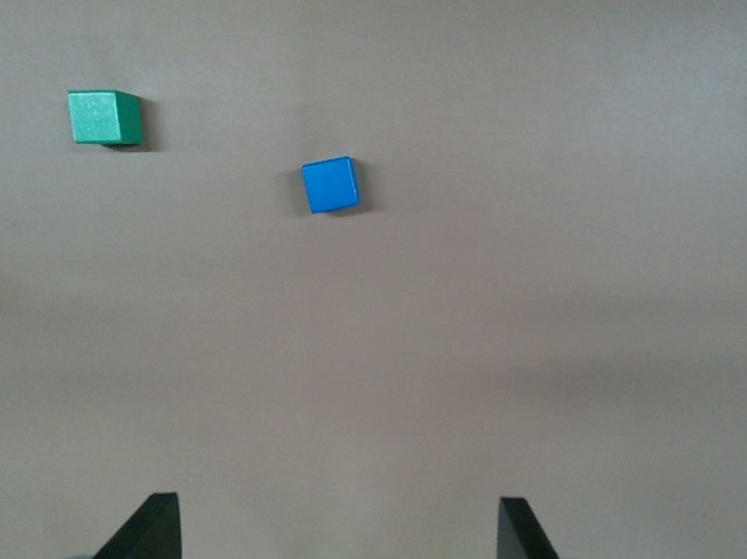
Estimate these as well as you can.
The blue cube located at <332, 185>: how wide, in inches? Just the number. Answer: 2.2
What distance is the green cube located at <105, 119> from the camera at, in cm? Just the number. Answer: 52.8
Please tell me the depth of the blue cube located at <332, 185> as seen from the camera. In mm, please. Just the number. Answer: 549
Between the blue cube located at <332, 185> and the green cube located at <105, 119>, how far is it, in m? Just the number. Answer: 0.231
